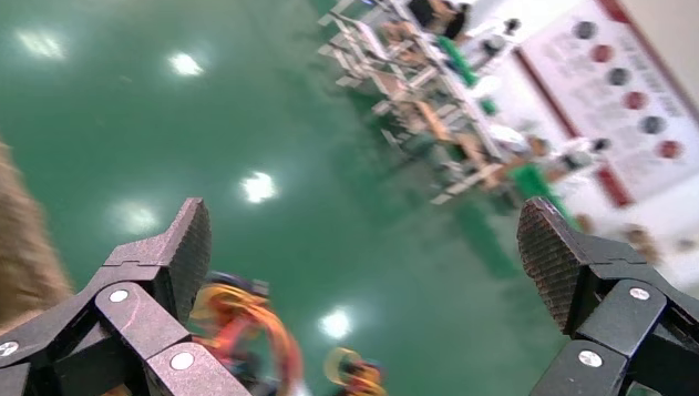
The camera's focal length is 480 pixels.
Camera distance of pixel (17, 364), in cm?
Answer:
8.0 centimetres.
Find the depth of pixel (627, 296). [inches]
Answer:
The camera is 3.9 inches from pixel (627, 296).
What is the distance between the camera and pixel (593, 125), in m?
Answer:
6.181 metres, roughly.
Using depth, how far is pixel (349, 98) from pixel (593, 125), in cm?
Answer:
Roughly 379.4 centimetres.
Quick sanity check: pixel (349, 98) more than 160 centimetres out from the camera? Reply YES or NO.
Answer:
YES
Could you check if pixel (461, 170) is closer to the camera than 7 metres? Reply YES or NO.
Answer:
YES
